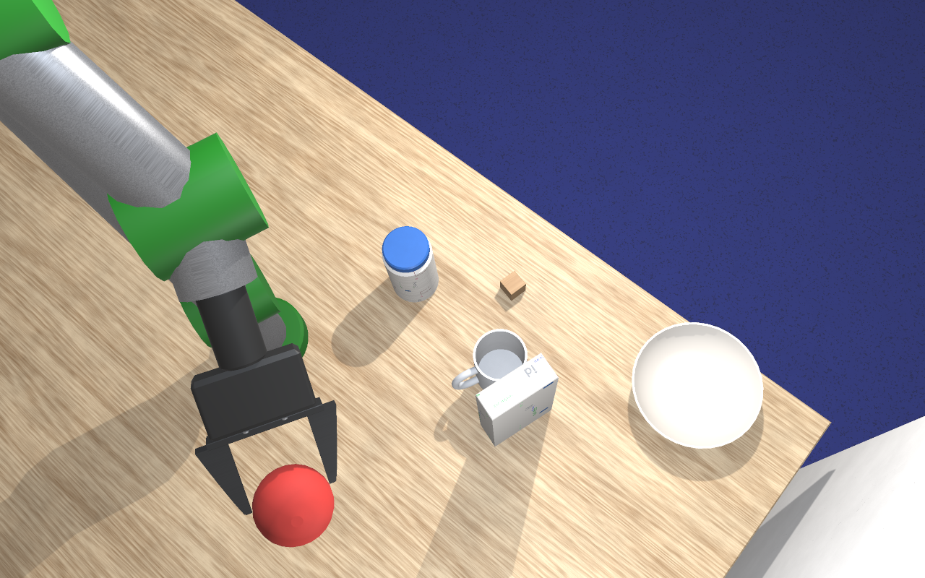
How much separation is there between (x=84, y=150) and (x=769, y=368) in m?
1.686

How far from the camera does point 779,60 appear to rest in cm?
220.2

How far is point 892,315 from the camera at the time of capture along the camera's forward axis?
194.0 cm

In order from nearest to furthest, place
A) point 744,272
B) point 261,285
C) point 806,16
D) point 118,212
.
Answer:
point 118,212
point 261,285
point 744,272
point 806,16

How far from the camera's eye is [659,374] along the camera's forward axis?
112.0 cm

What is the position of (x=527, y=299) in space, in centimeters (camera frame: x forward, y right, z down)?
(117.3, 9.4, 1.5)

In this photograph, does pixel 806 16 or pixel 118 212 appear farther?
pixel 806 16

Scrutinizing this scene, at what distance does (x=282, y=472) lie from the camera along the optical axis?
0.711m

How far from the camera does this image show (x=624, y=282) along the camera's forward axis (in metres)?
1.174

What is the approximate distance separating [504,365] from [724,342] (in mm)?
301

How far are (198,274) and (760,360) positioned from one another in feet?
5.181

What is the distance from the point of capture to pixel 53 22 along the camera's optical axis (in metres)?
0.529

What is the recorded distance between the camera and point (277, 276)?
120.6 cm

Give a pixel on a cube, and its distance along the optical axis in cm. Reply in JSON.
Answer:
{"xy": [512, 285], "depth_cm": 115.3}

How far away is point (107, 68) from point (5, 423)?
595mm

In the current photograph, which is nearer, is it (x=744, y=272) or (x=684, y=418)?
(x=684, y=418)

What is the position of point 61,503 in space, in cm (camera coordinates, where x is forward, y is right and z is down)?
(110.7, -54.5, 29.2)

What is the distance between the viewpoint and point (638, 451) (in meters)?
1.090

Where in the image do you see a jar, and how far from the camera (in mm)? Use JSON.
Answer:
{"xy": [410, 264], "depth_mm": 1062}
